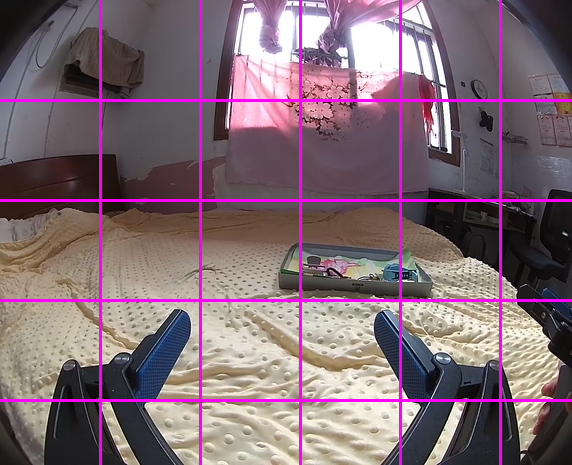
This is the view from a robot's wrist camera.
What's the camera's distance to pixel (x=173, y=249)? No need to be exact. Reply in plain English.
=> Pixel (x=173, y=249) lies at roughly 0.64 meters from the camera.
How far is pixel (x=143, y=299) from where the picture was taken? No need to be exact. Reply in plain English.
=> Along the camera's viewing axis, pixel (x=143, y=299) is 0.34 meters out.
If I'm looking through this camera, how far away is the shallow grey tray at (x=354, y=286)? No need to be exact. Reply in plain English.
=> The shallow grey tray at (x=354, y=286) sits 0.43 meters from the camera.
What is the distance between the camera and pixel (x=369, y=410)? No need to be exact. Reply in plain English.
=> The camera sees pixel (x=369, y=410) at a depth of 0.17 meters.
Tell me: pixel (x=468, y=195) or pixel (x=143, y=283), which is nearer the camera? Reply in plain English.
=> Between pixel (x=468, y=195) and pixel (x=143, y=283), the one that comes first in depth is pixel (x=143, y=283).
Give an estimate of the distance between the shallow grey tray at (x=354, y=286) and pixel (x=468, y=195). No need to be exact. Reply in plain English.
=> The segment joining the shallow grey tray at (x=354, y=286) and pixel (x=468, y=195) has a length of 1.10 meters.
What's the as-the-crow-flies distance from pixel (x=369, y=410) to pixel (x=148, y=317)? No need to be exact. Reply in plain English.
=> The estimated distance from pixel (x=148, y=317) to pixel (x=369, y=410) is 0.34 meters.
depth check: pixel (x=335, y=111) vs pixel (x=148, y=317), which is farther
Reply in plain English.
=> For pixel (x=335, y=111) versus pixel (x=148, y=317), the deeper object is pixel (x=335, y=111).
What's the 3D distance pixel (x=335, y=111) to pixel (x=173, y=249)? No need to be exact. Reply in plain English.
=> Going straight from pixel (x=335, y=111) to pixel (x=173, y=249) covers 1.22 meters.
